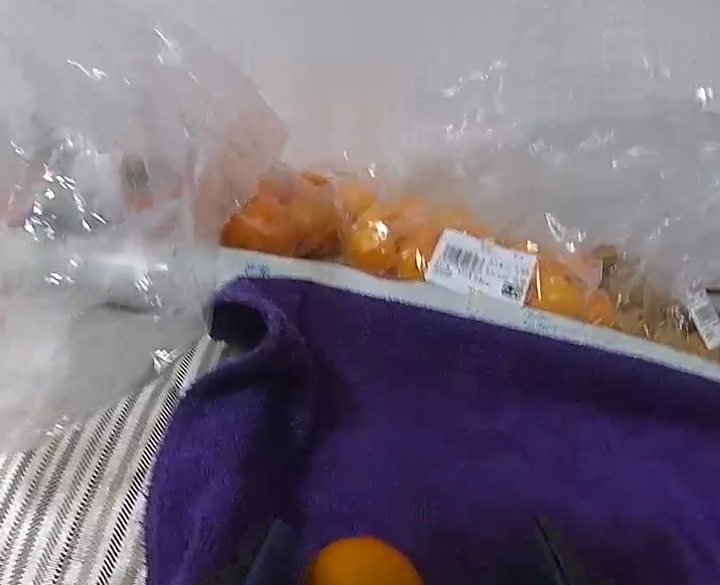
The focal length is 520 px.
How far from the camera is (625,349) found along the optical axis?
0.225m

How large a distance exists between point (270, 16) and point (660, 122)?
28.6 cm

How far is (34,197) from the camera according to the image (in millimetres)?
172

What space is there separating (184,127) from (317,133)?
15.8 cm

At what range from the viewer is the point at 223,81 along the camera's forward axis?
0.760ft

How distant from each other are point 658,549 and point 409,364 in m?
0.130

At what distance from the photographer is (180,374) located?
214mm

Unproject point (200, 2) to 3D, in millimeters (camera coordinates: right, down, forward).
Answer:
(-112, -206, 310)

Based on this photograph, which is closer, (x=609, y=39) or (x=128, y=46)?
(x=128, y=46)

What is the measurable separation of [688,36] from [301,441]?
15.29 inches

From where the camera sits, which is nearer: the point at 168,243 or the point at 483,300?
the point at 168,243

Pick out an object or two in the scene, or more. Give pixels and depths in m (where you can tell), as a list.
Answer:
- purple towel (541,441): 0.205 m
- clear plastic bag (583,188)

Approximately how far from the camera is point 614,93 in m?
0.326

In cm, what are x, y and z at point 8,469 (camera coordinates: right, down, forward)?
(-13.5, 5.8, 15.4)

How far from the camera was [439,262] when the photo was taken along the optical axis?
0.954 ft

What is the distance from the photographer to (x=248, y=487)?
5.26 inches

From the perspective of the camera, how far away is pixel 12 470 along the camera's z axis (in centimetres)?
15.5

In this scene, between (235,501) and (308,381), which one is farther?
(308,381)
